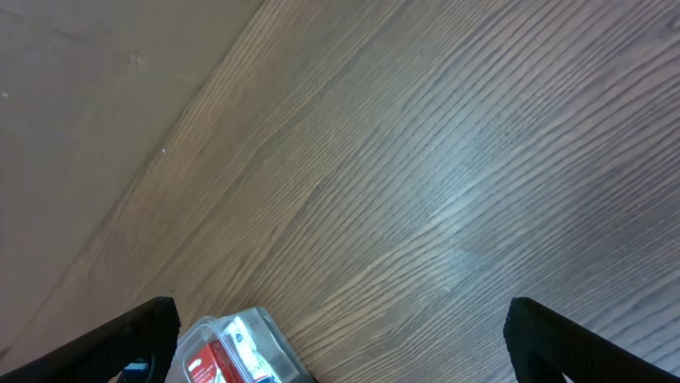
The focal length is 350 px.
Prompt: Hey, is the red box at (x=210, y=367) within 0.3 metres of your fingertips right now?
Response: no

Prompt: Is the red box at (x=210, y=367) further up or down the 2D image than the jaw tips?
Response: down

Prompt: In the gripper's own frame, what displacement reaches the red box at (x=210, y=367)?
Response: left 0.160 metres; down 0.309 metres; forward 0.225 metres

